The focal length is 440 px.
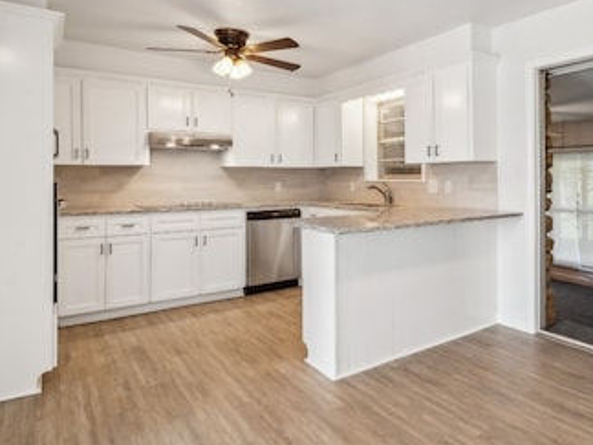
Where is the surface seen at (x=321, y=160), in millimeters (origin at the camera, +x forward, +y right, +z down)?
(5660, 369, -834)

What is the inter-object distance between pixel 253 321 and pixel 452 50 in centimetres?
303

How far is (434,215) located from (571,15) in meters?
1.89

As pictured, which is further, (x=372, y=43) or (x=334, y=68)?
(x=334, y=68)

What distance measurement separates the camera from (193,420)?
8.74 feet

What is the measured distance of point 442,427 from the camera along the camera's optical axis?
2355 mm

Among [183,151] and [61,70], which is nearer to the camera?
[61,70]

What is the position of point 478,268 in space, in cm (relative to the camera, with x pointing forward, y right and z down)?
(361, 157, 38)

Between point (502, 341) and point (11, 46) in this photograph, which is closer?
point (11, 46)

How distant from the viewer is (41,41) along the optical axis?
2.84m

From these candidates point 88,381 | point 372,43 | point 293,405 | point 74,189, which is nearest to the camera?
point 293,405

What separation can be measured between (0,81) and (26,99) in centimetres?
15

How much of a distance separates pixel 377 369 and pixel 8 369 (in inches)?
85.9

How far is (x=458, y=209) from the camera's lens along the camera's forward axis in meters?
3.96

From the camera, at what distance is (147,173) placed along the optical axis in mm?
5162

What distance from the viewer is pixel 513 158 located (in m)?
3.46

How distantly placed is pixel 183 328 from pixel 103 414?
1387 millimetres

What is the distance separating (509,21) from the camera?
131 inches

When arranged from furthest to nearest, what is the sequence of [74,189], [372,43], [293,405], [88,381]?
1. [74,189]
2. [372,43]
3. [88,381]
4. [293,405]

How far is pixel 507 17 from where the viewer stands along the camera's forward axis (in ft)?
10.7

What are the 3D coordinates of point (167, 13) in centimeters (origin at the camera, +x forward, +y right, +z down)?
(362, -100, -171)

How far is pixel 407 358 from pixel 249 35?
311 centimetres

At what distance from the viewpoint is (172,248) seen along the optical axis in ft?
15.4
